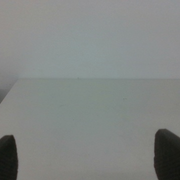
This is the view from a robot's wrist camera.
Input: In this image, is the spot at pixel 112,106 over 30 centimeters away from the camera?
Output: yes
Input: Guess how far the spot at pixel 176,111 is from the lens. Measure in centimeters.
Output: 49.5
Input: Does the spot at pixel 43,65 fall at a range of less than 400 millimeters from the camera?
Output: no
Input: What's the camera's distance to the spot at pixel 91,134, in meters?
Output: 0.420
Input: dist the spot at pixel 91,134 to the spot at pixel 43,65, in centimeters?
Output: 29.5
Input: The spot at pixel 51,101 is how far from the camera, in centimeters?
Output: 53.5
